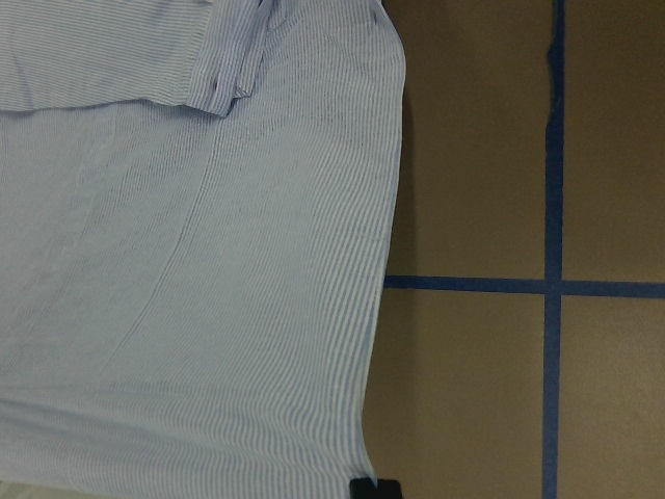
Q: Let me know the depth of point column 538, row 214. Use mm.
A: 299 millimeters, roughly.
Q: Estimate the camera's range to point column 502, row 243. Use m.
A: 0.312 meters from the camera.
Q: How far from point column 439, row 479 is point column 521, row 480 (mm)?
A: It's about 62 millimeters.
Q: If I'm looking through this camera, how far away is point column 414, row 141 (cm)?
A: Approximately 31.7 centimeters.
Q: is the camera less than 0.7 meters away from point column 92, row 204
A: Yep.
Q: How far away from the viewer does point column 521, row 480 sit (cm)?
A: Point column 521, row 480 sits about 35.1 centimeters away.
